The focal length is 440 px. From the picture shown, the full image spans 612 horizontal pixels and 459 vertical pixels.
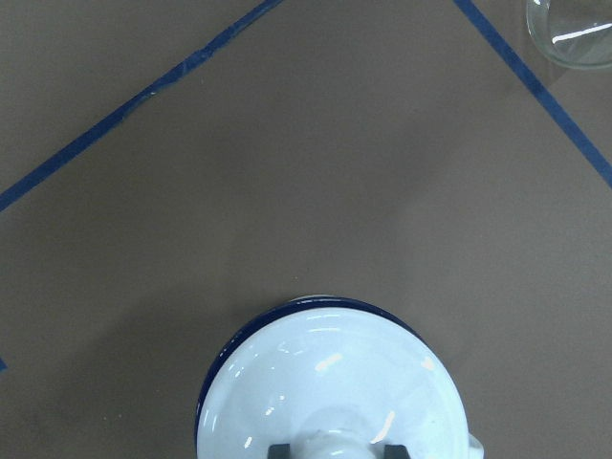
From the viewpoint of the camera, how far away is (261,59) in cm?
29.9

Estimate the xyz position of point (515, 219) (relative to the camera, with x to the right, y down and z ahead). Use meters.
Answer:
(0.136, -0.008, 0.288)

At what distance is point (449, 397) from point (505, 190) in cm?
16.3

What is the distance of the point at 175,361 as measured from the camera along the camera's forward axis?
0.28 meters

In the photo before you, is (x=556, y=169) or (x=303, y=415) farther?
(x=556, y=169)

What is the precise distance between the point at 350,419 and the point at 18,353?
0.23 meters

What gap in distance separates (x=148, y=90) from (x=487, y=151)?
0.749 feet

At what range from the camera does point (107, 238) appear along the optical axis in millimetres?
291

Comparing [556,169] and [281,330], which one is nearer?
[281,330]

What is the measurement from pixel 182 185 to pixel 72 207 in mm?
74

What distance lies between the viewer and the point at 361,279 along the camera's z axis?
0.941 feet

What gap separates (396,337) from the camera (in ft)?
0.59

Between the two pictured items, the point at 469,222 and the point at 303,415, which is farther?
the point at 469,222

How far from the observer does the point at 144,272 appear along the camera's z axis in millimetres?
289

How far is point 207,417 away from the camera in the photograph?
17.5 cm

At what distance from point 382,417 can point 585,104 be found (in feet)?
0.83

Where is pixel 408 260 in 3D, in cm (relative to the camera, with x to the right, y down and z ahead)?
(6.6, 1.8, 28.7)

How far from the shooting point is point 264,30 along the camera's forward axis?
30.0cm

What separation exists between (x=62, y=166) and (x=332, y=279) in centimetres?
19.3

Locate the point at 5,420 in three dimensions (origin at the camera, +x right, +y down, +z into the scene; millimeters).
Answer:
(-192, 120, 282)

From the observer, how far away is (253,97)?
0.30 m
